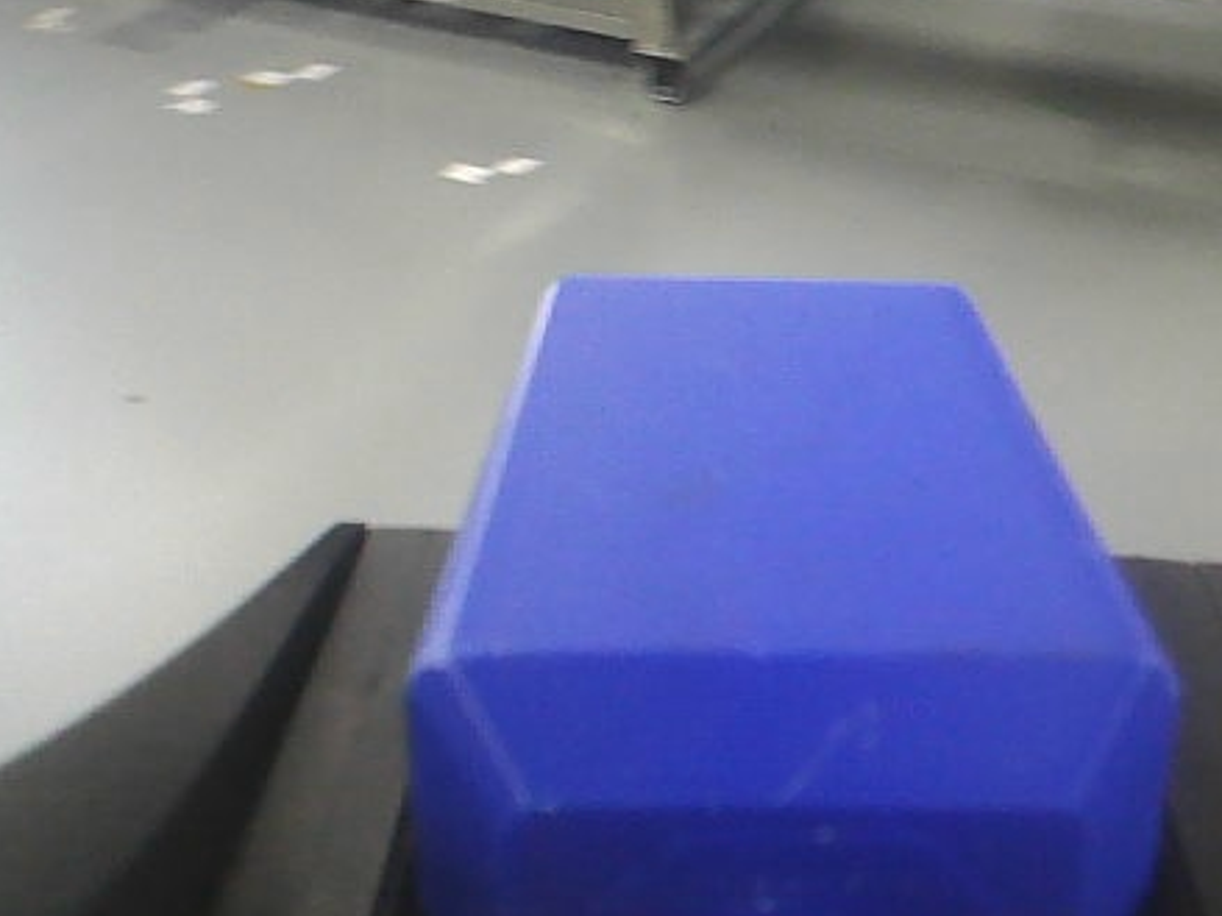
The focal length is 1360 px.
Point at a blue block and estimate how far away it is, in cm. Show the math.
Position in the image: (794, 686)
Edge pixels: (413, 676), (1170, 676)
Size in pixels = 1170 - 413 = 757 px
True size ≈ 4.6 cm
Distance from the camera = focal length · true size / size in pixels = 1360 · 4.6 / 757 = 8.3 cm
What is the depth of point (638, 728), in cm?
8.1
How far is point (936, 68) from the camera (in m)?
2.494
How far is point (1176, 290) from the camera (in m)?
1.898
